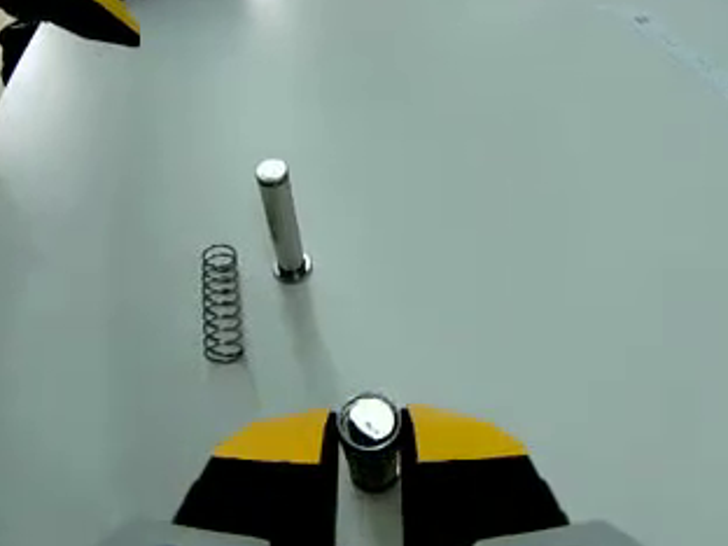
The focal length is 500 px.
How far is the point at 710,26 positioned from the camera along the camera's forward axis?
1.239ft

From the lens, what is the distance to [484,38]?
34.3 centimetres

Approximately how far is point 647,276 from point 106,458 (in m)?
0.24

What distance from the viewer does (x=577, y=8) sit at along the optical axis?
387 millimetres

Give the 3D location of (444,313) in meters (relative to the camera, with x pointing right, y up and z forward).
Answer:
(0.033, -0.017, 0.200)

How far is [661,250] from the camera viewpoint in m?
0.21

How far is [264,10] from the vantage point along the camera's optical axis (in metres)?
0.39

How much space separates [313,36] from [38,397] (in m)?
0.32

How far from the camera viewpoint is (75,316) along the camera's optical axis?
20.0cm

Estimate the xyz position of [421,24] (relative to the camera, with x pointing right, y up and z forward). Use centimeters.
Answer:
(4.6, 19.9, 35.9)

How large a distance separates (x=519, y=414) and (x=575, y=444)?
0.03m

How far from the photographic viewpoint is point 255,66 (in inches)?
12.77

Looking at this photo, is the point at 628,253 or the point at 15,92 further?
the point at 15,92

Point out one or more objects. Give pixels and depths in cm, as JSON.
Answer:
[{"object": "bare metal pin", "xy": [283, 218], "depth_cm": 18.2}, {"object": "loose spring", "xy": [220, 304], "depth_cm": 20.3}]

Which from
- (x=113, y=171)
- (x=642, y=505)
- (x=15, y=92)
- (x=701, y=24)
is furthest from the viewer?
(x=701, y=24)

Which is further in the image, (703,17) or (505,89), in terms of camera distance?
(703,17)

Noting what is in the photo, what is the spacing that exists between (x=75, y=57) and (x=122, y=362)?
32.8 centimetres

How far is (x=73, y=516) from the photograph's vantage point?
14.6cm
